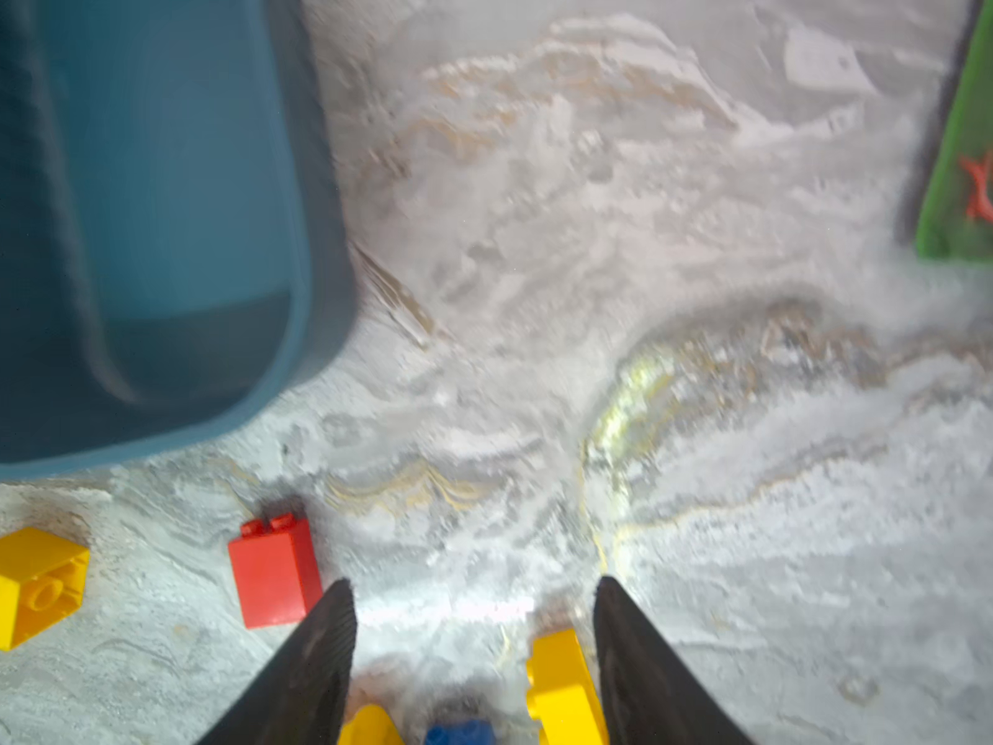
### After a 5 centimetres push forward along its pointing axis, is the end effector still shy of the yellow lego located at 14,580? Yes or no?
yes

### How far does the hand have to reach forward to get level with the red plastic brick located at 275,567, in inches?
approximately 2.6 inches

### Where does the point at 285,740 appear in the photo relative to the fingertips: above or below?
below

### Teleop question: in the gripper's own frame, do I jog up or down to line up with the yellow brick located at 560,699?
down

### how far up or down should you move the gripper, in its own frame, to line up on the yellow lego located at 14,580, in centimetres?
7.8 centimetres down

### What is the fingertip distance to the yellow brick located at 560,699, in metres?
approximately 0.099 metres

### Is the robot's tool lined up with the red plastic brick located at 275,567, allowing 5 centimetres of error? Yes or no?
no

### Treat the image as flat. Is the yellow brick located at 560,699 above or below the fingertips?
below

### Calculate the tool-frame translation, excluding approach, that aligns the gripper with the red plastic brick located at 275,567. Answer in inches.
3.3 inches left; 2.8 inches down

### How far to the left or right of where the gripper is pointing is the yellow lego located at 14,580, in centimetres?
20.3 centimetres left

